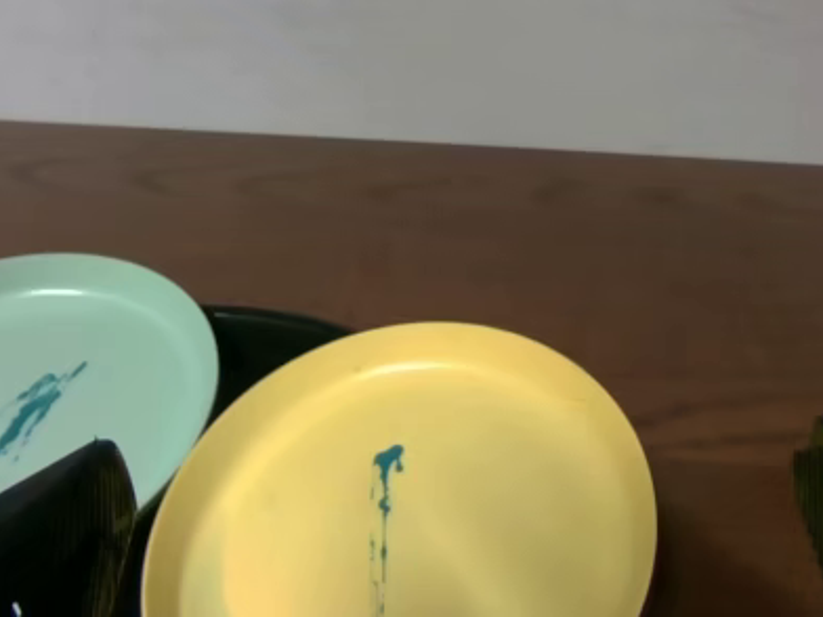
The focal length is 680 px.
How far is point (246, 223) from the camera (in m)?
0.488
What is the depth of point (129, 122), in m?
0.641
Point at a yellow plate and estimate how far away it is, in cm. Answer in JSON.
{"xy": [416, 481], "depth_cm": 26.8}
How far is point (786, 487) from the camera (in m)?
0.291
